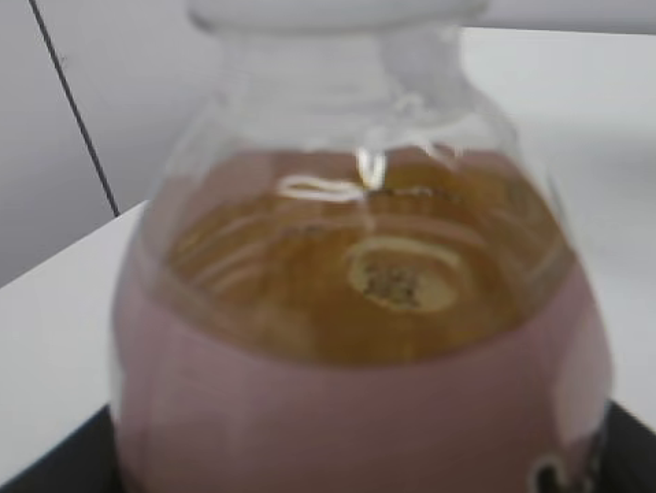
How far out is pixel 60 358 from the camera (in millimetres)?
335

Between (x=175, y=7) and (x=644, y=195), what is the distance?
38.0cm

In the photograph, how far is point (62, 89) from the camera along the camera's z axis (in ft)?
1.592

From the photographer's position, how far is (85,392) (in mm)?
311

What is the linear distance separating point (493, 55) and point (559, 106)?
129 mm

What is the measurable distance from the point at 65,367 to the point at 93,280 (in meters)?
0.072

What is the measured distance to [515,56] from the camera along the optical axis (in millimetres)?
560

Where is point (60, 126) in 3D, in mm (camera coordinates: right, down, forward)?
(-195, -88, 493)

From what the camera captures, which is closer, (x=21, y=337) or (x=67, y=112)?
(x=21, y=337)

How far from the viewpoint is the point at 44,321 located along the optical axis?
0.365m

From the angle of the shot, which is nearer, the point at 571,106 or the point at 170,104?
the point at 571,106

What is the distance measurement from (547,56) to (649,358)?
350 mm

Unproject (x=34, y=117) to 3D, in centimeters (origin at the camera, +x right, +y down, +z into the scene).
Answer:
(-20.6, -9.1, 47.6)

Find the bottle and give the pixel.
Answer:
(362, 347)

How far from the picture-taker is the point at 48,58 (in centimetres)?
47.0

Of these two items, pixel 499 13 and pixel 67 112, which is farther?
pixel 499 13

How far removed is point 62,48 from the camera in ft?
1.556

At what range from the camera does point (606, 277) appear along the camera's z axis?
1.009 feet
